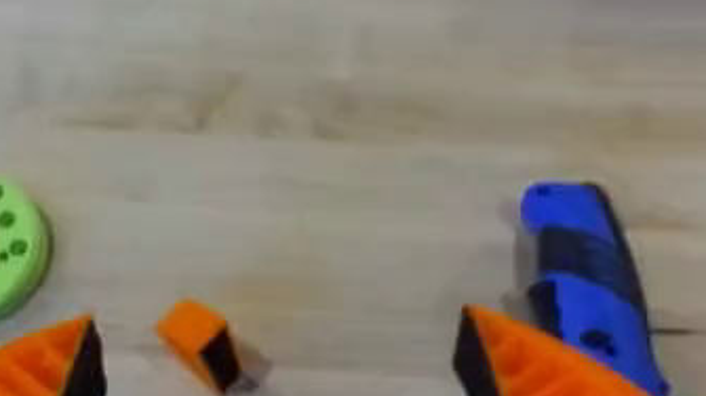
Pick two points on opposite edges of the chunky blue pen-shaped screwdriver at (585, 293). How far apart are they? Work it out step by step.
Real size ≈ 5.4 cm
Endpoints: (528, 309), (640, 279)
Size in the image = √((640 − 528)² + (309 − 279)²) = 116 px
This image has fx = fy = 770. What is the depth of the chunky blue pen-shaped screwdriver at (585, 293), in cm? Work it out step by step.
Depth = focal length × real size / size in the image = 770 × 5.4 / 116 = 35.8 cm
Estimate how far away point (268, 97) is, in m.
0.462
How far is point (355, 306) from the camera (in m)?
0.410
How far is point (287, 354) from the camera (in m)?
0.401
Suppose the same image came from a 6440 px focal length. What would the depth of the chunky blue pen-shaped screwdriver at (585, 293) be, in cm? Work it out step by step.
Depth = focal length × real size / size in the image = 6440 × 5.4 / 116 = 299.8 cm
